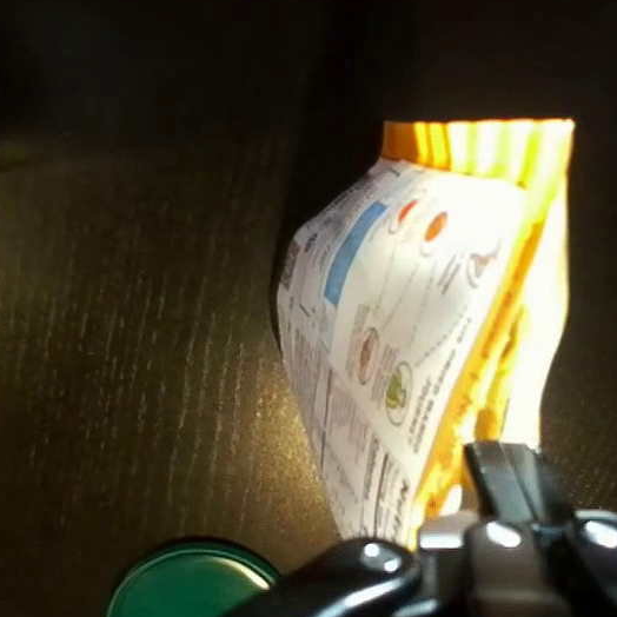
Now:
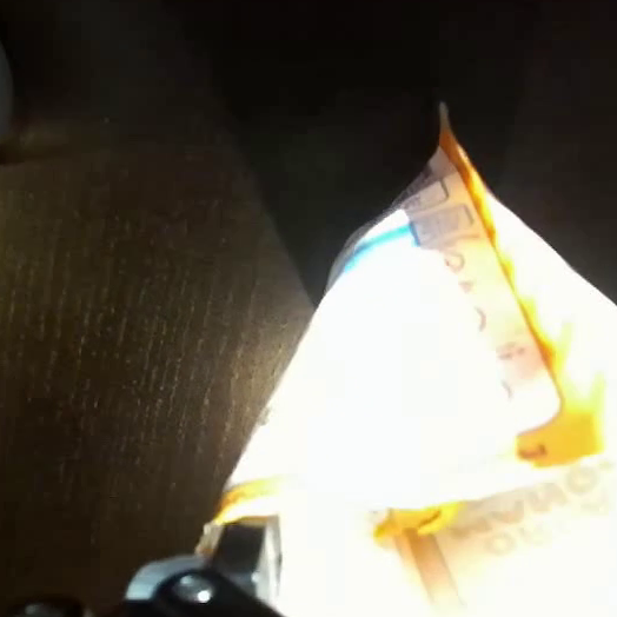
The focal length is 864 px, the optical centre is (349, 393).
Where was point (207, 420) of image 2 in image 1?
[165, 406]
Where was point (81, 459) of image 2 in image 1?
[50, 444]
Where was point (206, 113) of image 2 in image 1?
[154, 126]
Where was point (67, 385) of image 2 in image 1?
[36, 376]
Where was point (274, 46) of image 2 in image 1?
[214, 66]
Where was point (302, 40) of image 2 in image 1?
[238, 60]
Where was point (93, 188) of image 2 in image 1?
[55, 196]
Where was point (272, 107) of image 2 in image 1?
[213, 120]
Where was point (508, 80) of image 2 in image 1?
[425, 92]
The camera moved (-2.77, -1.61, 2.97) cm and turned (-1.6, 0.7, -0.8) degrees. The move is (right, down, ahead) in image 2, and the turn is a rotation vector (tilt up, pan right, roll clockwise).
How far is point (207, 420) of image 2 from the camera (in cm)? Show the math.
Match in image 1: (165, 406)
Lens distortion: small
With the camera's turn undone = (165, 406) rotated by (1.6, -0.7, 0.8) degrees = (154, 379)
Disparity in x = 154 − 207 = -53 px
Pixels from centre = 154 − 349 = -195 px
Depth = (focal length × move right − pixels from centre × move ahead) / disparity = (864 × (-2.77) − (-195) × 2.97) / (-53) = (-2393.28 − (-579.15)) / (-53) = -1814.13 / (-53) = 34.2 cm
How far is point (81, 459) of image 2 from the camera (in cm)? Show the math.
Match in image 1: (50, 444)
Lens distortion: small
With the camera's turn undone = (50, 444) rotated by (1.6, -0.7, 0.8) degrees = (38, 416)
Disparity in x = 38 − 81 = -43 px
Pixels from centre = 38 − 349 = -311 px
Depth = (focal length × move right − pixels from centre × move ahead) / disparity = (864 × (-2.77) − (-311) × 2.97) / (-43) = (-2393.28 − (-923.67)) / (-43) = -1469.61 / (-43) = 34.2 cm
